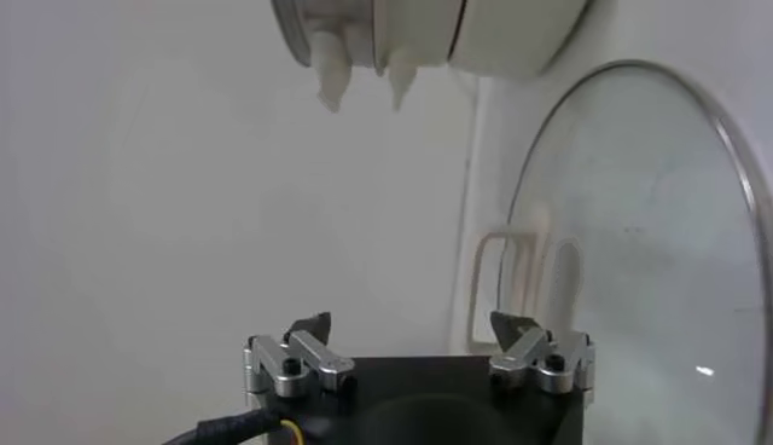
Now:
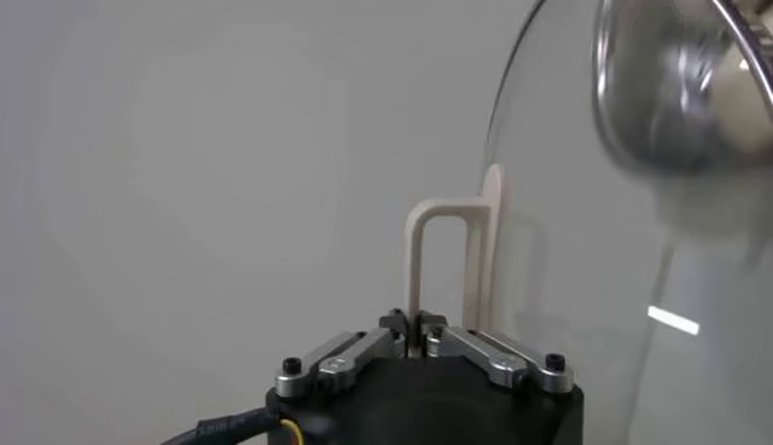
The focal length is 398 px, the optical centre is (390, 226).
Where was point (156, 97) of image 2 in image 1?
[25, 62]
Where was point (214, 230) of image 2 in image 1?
[84, 179]
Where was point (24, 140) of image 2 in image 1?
out of view
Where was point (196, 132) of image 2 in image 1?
[64, 92]
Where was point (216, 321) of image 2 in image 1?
[89, 263]
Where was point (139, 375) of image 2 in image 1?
[15, 319]
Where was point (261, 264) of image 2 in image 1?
[128, 208]
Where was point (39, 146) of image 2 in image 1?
out of view
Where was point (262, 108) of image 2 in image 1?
[122, 71]
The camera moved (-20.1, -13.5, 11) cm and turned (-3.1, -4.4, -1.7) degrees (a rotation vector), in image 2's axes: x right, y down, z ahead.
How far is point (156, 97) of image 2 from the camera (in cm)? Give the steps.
Match in image 1: (25, 62)
Lens distortion: small
Without the rotation = (25, 62) rotated by (3.1, 4.4, 1.7) degrees = (75, 38)
Parallax in x = 75 − 156 = -81 px
Pixels from centre = 75 − 390 = -315 px
Depth = (focal length × move right − pixels from centre × move ahead) / parallax = (398 × (-20.1) − (-315) × 11) / (-81) = (-7999.8 − (-3465)) / (-81) = -4534.8 / (-81) = 56.0 cm
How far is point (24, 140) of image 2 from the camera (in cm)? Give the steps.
Match in image 1: out of view, so can't triangulate
Depth ≈ 59.7 cm
